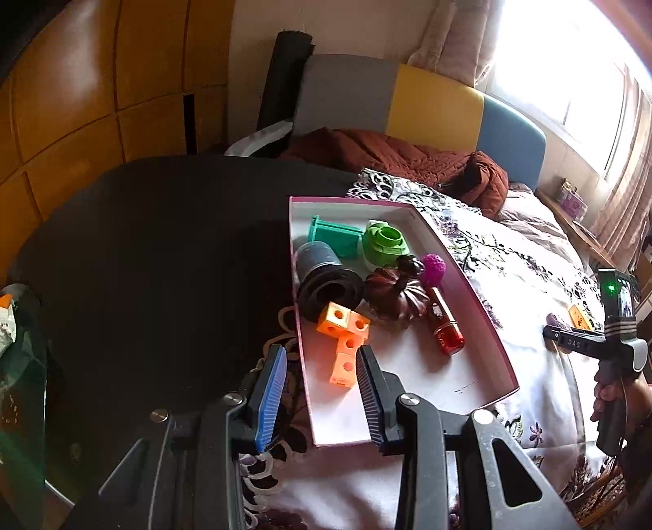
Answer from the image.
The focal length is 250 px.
Prompt: What's the z-distance of point x=254, y=211 from the camera?
Response: It's about 34.7 centimeters away.

Prompt: Report the depth value at point x=346, y=126.
Response: 84.4 centimeters, roughly.

Prompt: Which one is deeper in the image, point x=314, y=319 or point x=503, y=141?
Response: The farther one is point x=503, y=141.

Prompt: Not the pixel distance, the real one: how far is point x=179, y=305 from point x=448, y=109?
Response: Just about 107.1 centimeters.

Prompt: Please compute the straight-line distance between point x=314, y=319 and point x=503, y=141.
Response: Best guess: 110.2 centimeters.

Prompt: Work out how far point x=232, y=220 is from the camera's viewpoint.
Response: Depth: 32.8 centimeters.

